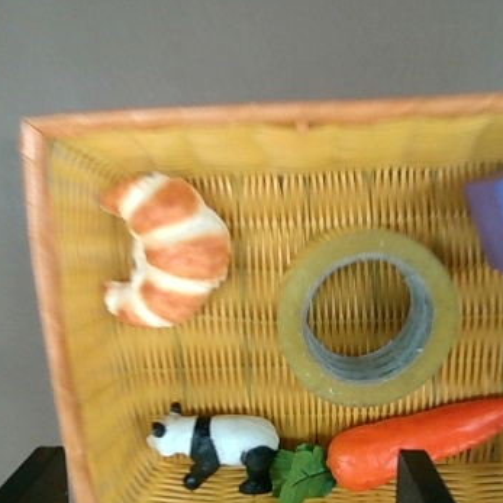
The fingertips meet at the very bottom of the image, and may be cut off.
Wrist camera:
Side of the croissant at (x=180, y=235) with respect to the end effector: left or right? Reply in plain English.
The side of the gripper that the croissant at (x=180, y=235) is on is the left.
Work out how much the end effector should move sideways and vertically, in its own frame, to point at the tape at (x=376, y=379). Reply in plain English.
To line the gripper up with the tape at (x=376, y=379) in its own frame, it should move 7.9 cm to the right and 2.4 cm down.
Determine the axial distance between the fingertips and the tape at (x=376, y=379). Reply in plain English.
The along-axis distance from the fingertips to the tape at (x=376, y=379) works out to 19.1 cm.
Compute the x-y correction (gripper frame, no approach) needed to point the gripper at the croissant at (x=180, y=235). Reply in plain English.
Aligning the claw with the croissant at (x=180, y=235) in the tool frame takes 4.2 cm to the left and 6.7 cm up.
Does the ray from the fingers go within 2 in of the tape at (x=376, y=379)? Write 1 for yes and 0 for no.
0
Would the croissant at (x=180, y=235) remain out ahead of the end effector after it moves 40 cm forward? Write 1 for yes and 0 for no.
0
